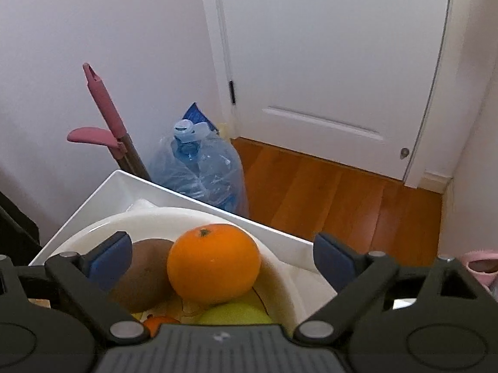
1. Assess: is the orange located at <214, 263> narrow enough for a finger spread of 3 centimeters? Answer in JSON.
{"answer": false}
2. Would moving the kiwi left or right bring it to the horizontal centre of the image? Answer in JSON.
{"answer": "right"}
